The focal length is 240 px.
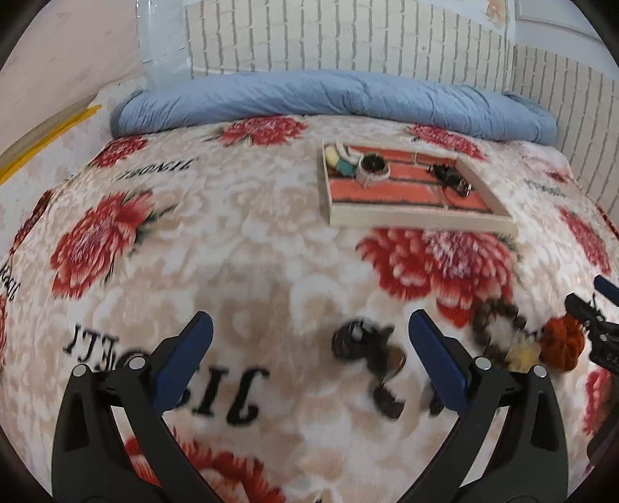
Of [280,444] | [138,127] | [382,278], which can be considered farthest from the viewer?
[138,127]

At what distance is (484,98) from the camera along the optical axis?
64.6 cm

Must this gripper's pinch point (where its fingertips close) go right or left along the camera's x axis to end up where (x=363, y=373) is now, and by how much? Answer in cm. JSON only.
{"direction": "right", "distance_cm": 4.7}

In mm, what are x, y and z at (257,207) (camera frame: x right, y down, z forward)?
(-76, -58, 344)

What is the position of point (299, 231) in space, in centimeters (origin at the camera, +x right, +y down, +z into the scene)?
(-1.3, -2.0, 30.8)

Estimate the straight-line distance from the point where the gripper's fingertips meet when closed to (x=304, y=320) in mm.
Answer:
97

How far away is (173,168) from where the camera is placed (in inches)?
18.09

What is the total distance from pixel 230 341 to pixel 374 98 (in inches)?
31.52

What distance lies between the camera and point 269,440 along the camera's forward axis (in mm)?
139

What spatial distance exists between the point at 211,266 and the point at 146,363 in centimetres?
21.2

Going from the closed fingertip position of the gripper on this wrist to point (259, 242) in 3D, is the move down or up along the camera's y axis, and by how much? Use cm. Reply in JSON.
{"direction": "up", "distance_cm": 4.0}

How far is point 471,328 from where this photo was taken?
20.7 centimetres

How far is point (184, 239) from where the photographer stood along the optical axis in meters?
0.295

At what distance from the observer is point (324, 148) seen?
0.418 m

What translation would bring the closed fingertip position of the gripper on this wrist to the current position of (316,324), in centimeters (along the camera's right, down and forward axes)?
(0.7, 3.9, 8.9)

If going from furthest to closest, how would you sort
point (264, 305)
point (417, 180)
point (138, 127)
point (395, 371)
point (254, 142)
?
point (138, 127) > point (254, 142) > point (417, 180) > point (264, 305) > point (395, 371)

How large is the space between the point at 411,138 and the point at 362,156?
32.1 cm

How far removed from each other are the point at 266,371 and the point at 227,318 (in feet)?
0.218

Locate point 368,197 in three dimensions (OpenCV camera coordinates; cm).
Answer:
(9.3, -7.6, 36.5)

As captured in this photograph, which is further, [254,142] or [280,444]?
[254,142]

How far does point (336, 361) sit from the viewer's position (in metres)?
0.192

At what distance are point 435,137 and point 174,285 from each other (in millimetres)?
784

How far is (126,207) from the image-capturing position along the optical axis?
350mm

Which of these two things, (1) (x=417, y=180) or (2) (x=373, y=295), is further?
(1) (x=417, y=180)

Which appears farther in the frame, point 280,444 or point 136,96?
point 136,96

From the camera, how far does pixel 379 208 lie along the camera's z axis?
29.5 cm

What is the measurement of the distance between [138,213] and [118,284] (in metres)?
0.156
